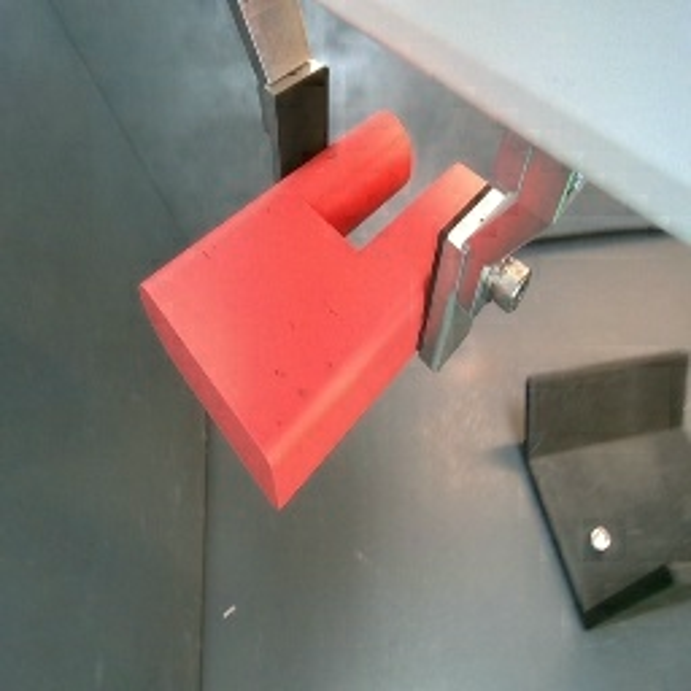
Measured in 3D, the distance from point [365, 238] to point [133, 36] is 202 mm.
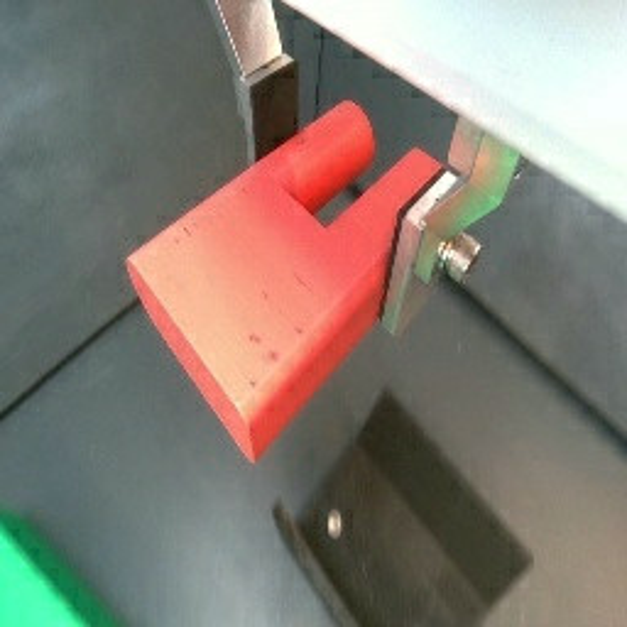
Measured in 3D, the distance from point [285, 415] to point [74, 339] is 289 mm.
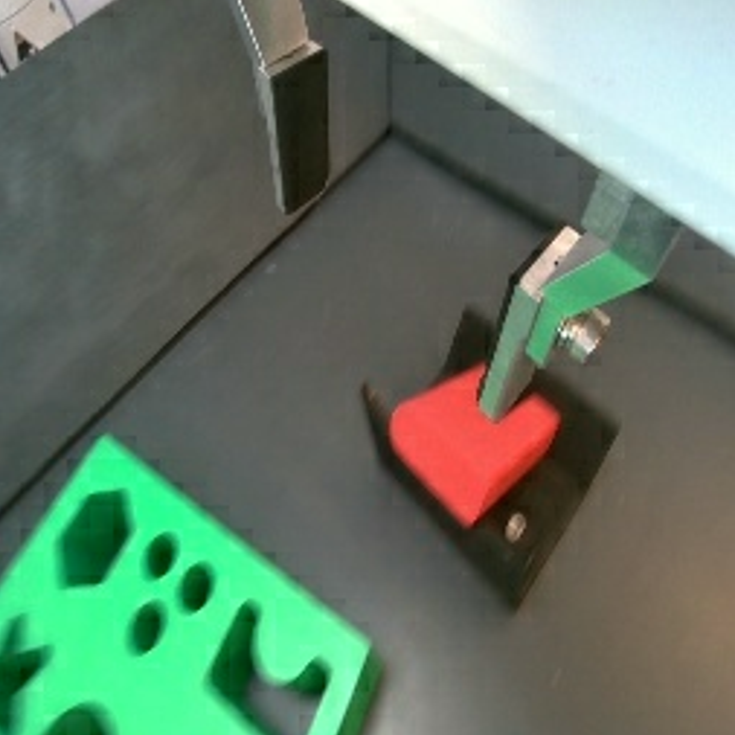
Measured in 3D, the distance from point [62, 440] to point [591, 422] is 418 mm.
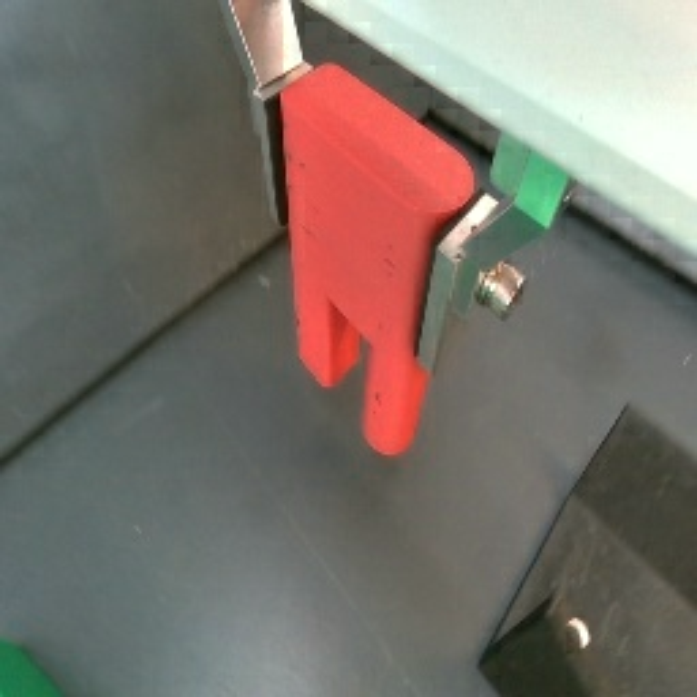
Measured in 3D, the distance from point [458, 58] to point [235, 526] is 179 mm.
